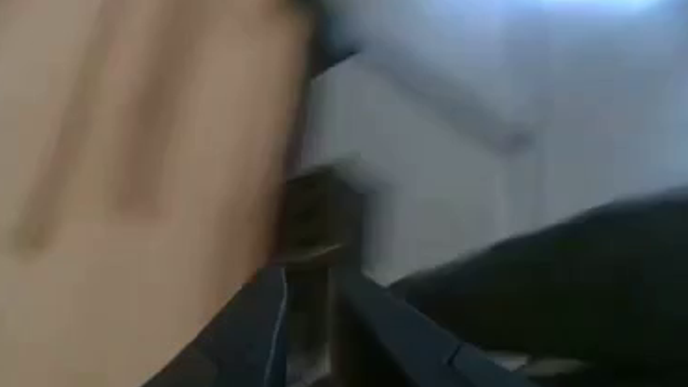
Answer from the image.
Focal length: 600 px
the point at (356, 306) camera depth (millimeters): 88
the point at (185, 320) camera distance (millimeters): 264
the point at (192, 237)–the point at (144, 129) distance (millimeters): 55
the point at (103, 166) z distance from camera (millimeters): 250
